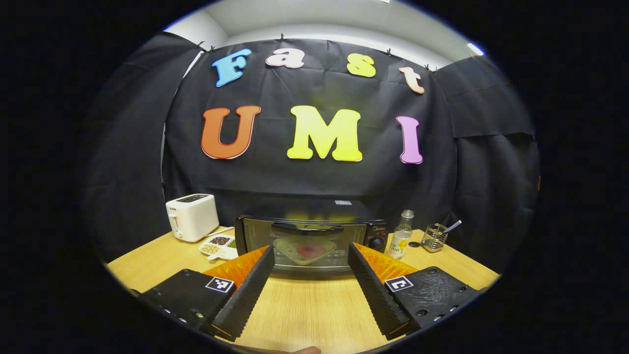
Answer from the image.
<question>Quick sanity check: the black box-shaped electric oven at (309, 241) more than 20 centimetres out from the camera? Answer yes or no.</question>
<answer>yes</answer>
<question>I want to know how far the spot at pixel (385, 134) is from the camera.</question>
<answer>around 68.4 centimetres</answer>
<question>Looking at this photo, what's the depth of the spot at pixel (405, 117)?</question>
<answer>around 67.5 centimetres</answer>
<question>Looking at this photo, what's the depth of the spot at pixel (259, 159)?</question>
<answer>around 63.5 centimetres</answer>
